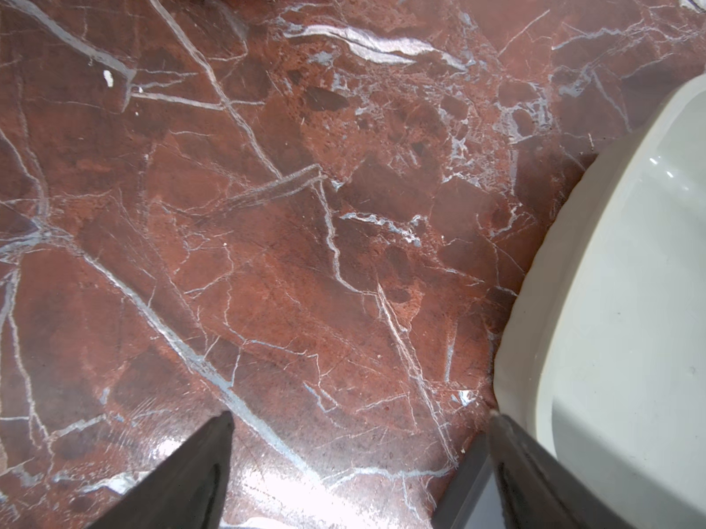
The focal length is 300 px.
Weighing pixel <483, 131> against the bare marble table at pixel <257, 228> for camera distance, the nearer is the bare marble table at pixel <257, 228>.
Looking at pixel <105, 25> and pixel <596, 139>, the camera sits closer to pixel <105, 25>.
Relative to the camera, pixel <104, 291> sits at a depth of 16.4 cm.
The distance between the lens and pixel <9, 463> is 15.4 cm.
From where the picture was taken, pixel <164, 394> is about 16.7 cm away.
Between the bare marble table at pixel <257, 228> and pixel <9, 463>, the distance is 16.6 cm.
